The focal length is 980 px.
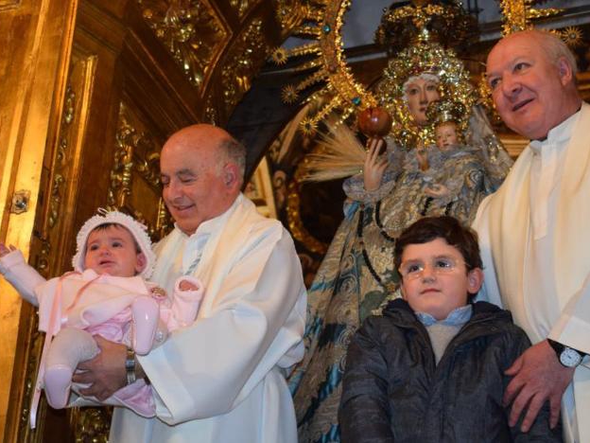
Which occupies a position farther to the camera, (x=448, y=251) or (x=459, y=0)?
(x=459, y=0)

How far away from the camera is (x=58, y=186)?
3816mm

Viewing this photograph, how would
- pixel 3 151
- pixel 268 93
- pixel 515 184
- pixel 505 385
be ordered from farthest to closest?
1. pixel 268 93
2. pixel 3 151
3. pixel 515 184
4. pixel 505 385

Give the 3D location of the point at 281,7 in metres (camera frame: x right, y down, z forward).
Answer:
(-0.08, -1.21, 5.57)

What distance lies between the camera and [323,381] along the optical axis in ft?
11.5

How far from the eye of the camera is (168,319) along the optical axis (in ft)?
9.44

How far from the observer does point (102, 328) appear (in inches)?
109

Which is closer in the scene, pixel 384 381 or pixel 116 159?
pixel 384 381

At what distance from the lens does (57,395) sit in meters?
2.43

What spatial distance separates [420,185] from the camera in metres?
3.94

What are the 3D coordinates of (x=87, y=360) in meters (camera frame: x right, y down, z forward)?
(-0.56, 0.37, 2.63)

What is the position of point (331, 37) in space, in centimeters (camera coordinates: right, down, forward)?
(18, -92, 495)

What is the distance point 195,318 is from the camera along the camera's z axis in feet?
9.57

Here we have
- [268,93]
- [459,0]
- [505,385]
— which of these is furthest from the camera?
[268,93]

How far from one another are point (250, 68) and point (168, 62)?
0.91m

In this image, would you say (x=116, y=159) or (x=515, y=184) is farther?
(x=116, y=159)

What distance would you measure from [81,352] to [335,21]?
287cm

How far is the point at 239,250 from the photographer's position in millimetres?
3095

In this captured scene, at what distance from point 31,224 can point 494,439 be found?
1.95 meters

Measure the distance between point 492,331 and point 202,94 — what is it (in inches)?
113

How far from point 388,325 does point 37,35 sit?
212cm

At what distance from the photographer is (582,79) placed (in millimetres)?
8444

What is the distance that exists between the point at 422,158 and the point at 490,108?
72 centimetres
